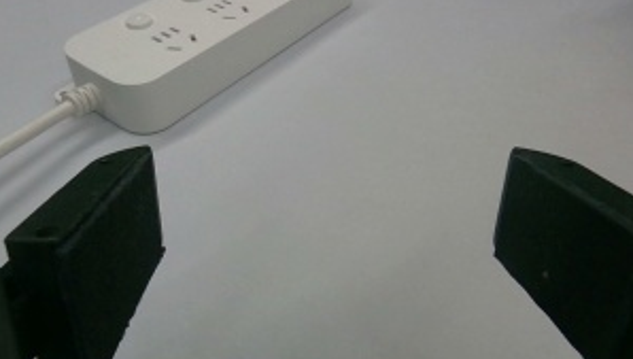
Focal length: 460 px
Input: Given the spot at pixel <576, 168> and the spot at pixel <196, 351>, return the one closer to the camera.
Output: That's the spot at pixel <576, 168>.
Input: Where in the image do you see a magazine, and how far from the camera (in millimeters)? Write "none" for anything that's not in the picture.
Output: none
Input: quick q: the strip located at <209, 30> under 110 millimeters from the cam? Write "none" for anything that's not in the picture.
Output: Nope.
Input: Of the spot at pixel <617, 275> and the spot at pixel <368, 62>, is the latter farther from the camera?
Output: Yep.
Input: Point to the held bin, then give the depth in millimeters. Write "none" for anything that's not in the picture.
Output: none
